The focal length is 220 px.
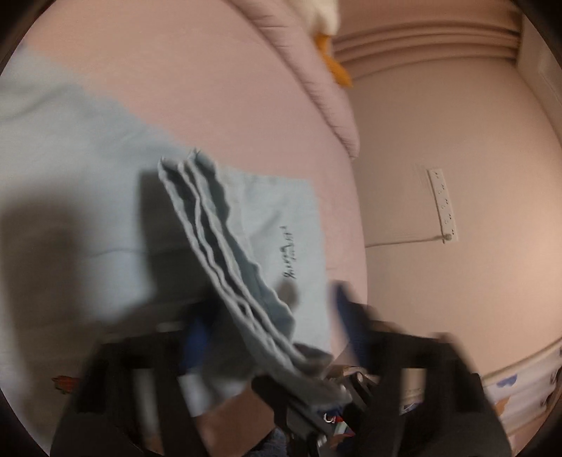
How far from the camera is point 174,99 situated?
14.4 centimetres

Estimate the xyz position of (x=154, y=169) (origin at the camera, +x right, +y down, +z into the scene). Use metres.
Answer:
(-0.085, -0.040, 0.123)

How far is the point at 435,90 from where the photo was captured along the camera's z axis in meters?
0.95

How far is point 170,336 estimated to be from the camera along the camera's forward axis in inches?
2.47

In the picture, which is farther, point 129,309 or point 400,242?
point 400,242

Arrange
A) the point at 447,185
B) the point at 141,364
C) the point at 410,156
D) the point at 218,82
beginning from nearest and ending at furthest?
the point at 141,364
the point at 218,82
the point at 447,185
the point at 410,156

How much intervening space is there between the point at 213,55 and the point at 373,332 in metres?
0.31

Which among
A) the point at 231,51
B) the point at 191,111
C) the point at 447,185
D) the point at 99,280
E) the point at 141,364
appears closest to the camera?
the point at 141,364

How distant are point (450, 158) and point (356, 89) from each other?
825 millimetres

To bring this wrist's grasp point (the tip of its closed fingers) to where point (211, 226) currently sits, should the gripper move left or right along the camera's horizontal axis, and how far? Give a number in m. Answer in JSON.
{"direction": "left", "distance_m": 0.028}

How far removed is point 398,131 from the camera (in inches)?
42.76

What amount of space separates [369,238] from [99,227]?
117.5 centimetres

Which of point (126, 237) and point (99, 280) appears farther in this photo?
point (126, 237)

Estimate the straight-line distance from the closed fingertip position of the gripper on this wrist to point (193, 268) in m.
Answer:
0.06

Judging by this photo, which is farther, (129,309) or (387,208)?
(387,208)

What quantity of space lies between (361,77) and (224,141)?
5.340 ft

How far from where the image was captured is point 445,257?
867 mm

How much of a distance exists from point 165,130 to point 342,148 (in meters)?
0.71

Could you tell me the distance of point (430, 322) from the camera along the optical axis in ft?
2.79

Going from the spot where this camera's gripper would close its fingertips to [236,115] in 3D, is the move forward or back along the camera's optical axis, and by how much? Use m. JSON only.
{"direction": "forward", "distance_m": 0.090}

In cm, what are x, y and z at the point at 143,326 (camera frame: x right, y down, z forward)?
(-7.9, 5.6, 9.6)

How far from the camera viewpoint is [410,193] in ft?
3.33

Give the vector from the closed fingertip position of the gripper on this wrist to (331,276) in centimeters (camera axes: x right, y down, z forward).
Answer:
(9.5, 5.4, 26.3)

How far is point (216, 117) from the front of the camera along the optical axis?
190 millimetres

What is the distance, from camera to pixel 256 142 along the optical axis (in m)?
0.25

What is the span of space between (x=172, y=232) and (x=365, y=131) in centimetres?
138.0

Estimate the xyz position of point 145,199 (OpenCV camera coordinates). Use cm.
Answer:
(-8.5, -1.9, 11.5)
